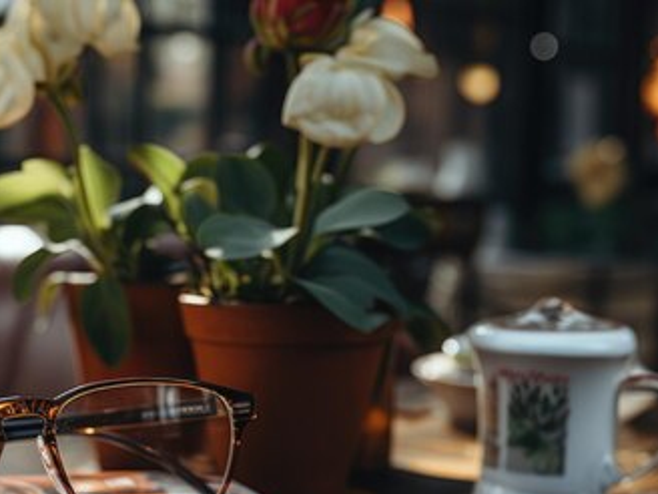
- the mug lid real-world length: 0.079 m
